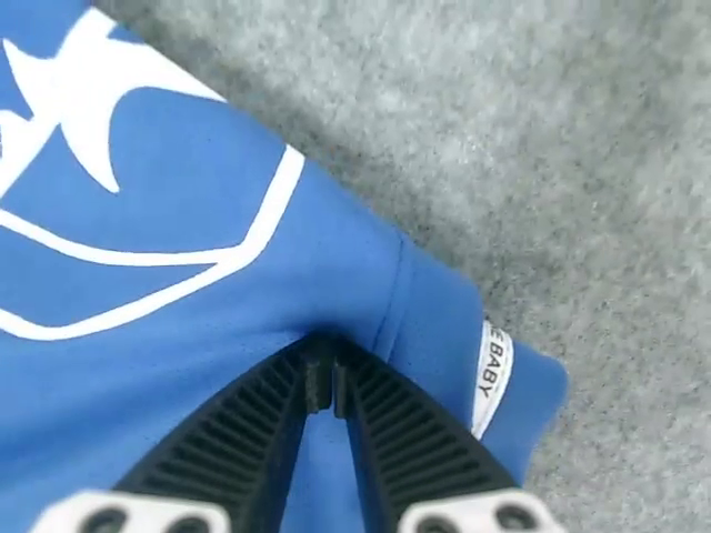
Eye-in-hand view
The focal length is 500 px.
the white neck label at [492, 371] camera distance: 128 mm
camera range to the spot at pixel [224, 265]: 117 mm
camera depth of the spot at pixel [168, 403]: 125 mm
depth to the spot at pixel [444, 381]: 127 mm
